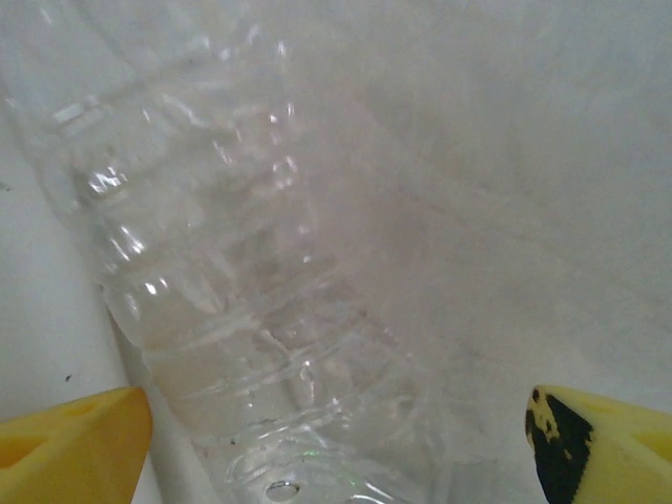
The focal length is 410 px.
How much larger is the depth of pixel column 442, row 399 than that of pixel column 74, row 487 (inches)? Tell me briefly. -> Around 2.0 in deeper.
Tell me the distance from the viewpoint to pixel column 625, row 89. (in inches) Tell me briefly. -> 4.0 in or so.
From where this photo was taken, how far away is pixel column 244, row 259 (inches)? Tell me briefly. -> Maybe 4.8 in.
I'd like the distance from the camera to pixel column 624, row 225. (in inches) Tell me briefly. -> Roughly 4.1 in from the viewpoint.
